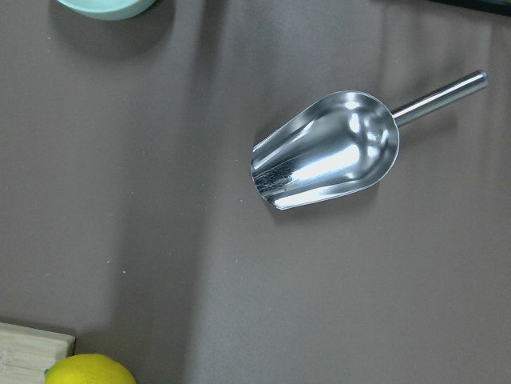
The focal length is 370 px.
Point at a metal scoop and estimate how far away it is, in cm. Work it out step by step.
Location: (338, 147)
Edges: (257, 186), (484, 73)
Span in pixels = √((484 − 257)² + (186 − 73)²) = 254 px
True span ≈ 24.0 cm
Depth = focal length × true span ÷ span in pixels = 370 × 24.0 ÷ 254 = 35.0 cm
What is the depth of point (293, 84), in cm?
39.8
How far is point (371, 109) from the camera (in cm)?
36.2
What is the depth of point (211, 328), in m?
0.388
